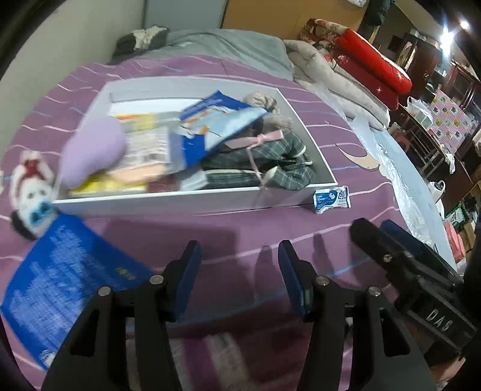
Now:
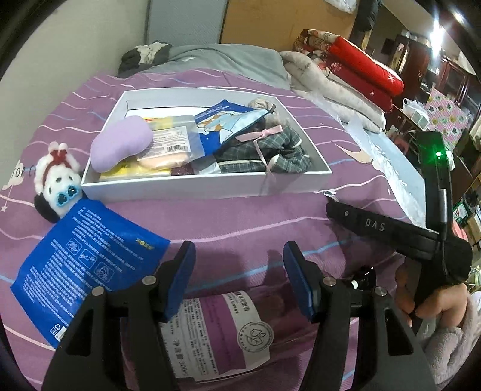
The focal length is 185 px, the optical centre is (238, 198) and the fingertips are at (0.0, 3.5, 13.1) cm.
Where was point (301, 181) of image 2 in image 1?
[302, 193]
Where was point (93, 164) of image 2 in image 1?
[63, 178]
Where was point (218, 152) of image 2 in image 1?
[204, 159]
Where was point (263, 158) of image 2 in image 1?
[257, 170]
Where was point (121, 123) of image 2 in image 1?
[93, 127]
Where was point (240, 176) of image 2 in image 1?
[229, 192]
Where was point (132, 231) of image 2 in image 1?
[112, 256]
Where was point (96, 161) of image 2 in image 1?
[65, 176]
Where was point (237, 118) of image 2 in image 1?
[228, 118]
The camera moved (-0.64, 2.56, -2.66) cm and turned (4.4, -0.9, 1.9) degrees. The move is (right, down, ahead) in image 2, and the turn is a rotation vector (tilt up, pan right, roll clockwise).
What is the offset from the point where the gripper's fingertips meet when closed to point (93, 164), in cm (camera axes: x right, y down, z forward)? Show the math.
Same point in image 1: (63, 178)
Lens distortion: too large to triangulate
Estimated depth ≈ 11.9 cm
Right of the camera ≈ -12.2 cm
Down from the camera ≈ -2.9 cm
Offset = (right, down, depth) - fingertips = (-12.2, -2.9, 11.9) - (0.0, 3.5, 13.1) = (-12.2, -6.4, -1.2) cm
Is that point where the fingertips would close? no
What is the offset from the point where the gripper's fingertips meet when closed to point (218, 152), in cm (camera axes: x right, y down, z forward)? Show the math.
Same point in image 1: (204, 159)
Lens distortion: small
With the camera's turn undone = (204, 159) rotated by (-4.4, 0.9, -1.9) degrees = (206, 175)
Shift in y = 175 - 152 = 23 px
Pixels from centre = 175 - 198 = -23 px
Depth = (focal length × move down - pixels from centre × move ahead) / shift = (185 × 2.56 - (-23) × (-2.66)) / 23 = (473.6 - 61.18) / 23 = 412.42 / 23 = 17.9 cm
Right of the camera = (x - centre x) × depth / focal length = (218 - 238) × 17.9 / 185 = -1.9 cm
Down from the camera = (y - centre y) × depth / focal length = (152 - 198) × 17.9 / 185 = -4.5 cm
Offset = (right, down, depth) - fingertips = (-1.9, -4.5, 17.9) - (0.0, 3.5, 13.1) = (-1.9, -8.0, 4.8) cm
Is that point where the fingertips would close? no
